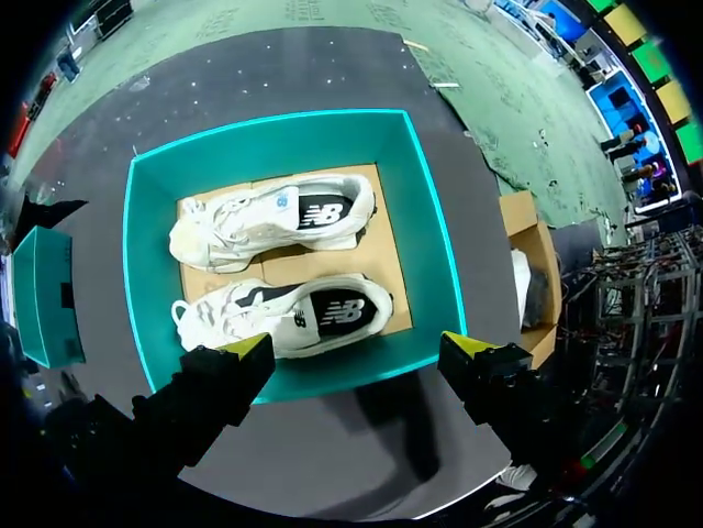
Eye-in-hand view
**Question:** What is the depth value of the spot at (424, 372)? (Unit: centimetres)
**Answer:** ~35.7 centimetres

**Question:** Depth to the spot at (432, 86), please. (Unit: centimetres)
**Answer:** ~148.7 centimetres

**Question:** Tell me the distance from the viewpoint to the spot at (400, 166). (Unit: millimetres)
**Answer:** ~298 millimetres

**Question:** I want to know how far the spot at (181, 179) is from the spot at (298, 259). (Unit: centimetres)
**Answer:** ~22.0 centimetres

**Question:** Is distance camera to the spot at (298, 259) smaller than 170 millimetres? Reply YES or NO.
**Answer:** NO

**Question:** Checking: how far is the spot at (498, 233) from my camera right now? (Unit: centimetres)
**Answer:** ~43.2 centimetres

